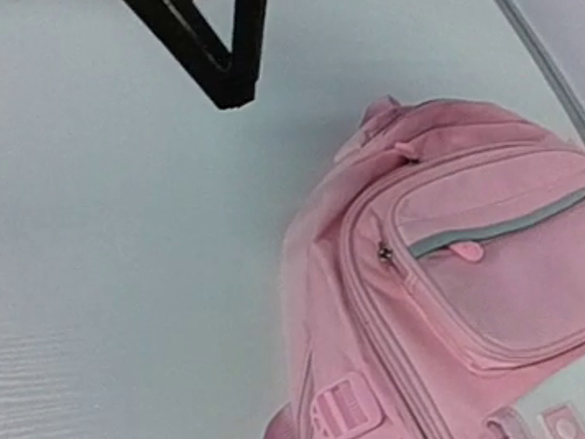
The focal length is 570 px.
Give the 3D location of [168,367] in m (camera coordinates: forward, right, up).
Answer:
(0.368, -0.085, -0.098)

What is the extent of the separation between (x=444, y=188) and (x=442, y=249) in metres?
0.054

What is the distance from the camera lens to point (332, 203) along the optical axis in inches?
14.98

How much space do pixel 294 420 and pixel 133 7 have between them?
0.891 ft

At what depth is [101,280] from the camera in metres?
0.393

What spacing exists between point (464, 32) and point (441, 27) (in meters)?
0.031

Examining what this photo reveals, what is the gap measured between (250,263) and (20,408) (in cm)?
19.6

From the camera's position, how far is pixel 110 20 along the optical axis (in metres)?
0.546

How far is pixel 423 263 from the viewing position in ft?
1.034

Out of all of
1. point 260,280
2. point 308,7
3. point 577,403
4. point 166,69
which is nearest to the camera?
point 577,403

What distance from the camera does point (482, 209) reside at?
35.0 centimetres

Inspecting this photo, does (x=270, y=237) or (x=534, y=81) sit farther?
(x=534, y=81)

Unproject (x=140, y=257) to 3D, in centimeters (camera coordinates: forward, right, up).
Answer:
(40.9, -11.3, -2.7)

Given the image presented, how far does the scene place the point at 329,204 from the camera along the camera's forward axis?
1.246 feet

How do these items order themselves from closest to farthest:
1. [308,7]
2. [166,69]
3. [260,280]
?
[260,280]
[166,69]
[308,7]

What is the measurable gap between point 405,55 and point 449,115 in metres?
0.194

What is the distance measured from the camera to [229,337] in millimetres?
386

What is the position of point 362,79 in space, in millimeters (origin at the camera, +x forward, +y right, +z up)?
(554, 68, 140)

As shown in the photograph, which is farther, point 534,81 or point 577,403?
point 534,81

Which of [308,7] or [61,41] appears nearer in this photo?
[61,41]

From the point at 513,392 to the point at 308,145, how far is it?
0.290m

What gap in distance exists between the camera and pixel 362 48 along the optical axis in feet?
1.908

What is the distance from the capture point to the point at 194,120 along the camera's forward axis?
0.488 m
